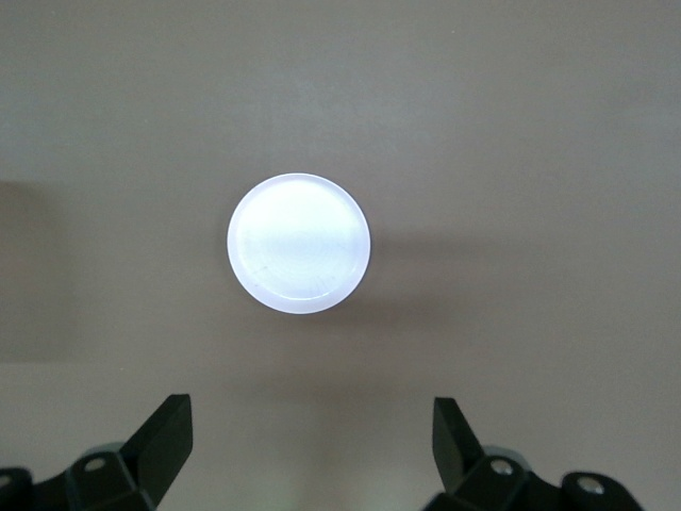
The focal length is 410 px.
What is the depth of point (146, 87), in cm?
51.4
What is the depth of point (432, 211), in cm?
53.7
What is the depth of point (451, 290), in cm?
55.7
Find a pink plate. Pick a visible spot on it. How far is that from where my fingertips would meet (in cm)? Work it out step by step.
Where the fingertips would meet: pixel (316, 407), depth ≈ 16.4 cm
Pink plate: pixel (299, 243), depth ≈ 54.5 cm
Ahead = object depth - fingertip depth = 54.5 - 16.4 = 38.1 cm
Right of the fingertips ≈ -4.7 cm
Down from the fingertips ≈ -7.8 cm
Total distance = √(ahead² + right² + down²) = √(38.1² + (-4.7)² + (-7.8)²) = 39.2 cm
